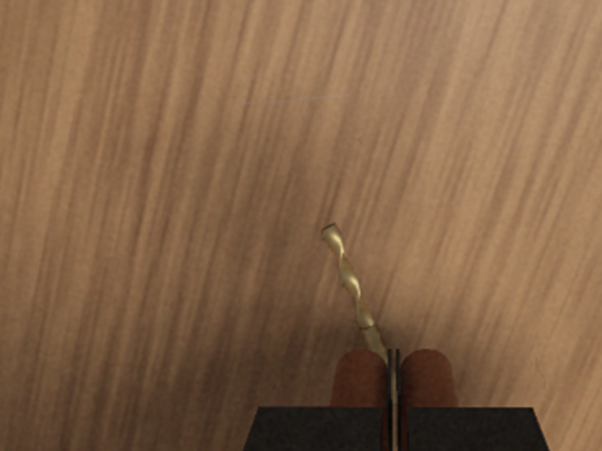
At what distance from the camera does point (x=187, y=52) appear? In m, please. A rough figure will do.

~0.18 meters.

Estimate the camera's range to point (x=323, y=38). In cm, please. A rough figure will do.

~17 centimeters.

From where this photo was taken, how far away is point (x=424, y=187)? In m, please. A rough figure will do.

~0.18 meters.

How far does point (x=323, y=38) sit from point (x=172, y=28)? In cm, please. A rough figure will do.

~4 centimeters.

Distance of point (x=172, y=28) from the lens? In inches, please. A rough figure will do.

~7 inches.

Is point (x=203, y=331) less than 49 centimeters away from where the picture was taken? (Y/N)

Y.

